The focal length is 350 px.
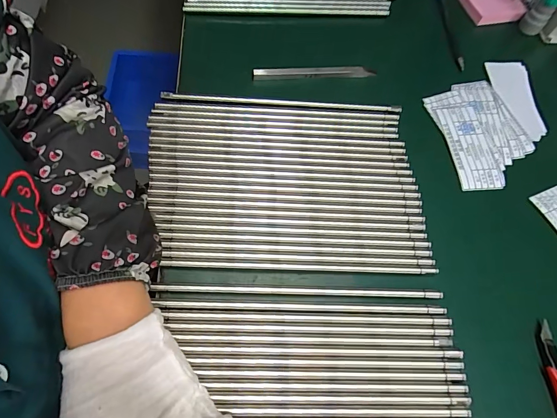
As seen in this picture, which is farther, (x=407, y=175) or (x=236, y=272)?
(x=407, y=175)

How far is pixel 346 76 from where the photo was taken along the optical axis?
397 millimetres

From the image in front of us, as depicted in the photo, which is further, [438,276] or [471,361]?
[438,276]

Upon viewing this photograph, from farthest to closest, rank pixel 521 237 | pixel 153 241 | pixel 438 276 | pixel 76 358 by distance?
1. pixel 521 237
2. pixel 438 276
3. pixel 153 241
4. pixel 76 358

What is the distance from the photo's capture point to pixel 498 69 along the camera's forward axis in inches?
16.75

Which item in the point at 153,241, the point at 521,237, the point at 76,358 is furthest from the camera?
the point at 521,237

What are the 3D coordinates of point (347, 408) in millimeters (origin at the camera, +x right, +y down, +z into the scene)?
(48, 142, 248)

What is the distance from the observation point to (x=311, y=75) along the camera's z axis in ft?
1.269

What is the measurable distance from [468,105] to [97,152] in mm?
371

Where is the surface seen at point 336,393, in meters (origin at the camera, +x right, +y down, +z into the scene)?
(0.041, 0.134, 0.251)

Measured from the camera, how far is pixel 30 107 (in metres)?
0.213

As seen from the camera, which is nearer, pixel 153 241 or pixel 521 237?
pixel 153 241

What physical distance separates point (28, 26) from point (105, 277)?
17.2cm

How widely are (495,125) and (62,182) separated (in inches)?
16.08

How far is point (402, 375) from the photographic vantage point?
0.264 m

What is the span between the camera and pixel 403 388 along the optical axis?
26.0 centimetres

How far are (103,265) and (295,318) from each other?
0.479 feet

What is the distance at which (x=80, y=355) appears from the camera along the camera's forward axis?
195 mm

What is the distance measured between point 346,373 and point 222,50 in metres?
0.418

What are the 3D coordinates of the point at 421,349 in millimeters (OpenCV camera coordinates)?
(108, 108, 275)

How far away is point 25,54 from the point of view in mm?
208

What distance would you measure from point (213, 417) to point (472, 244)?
0.259 meters

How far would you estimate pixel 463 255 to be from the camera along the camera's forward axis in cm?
31.6
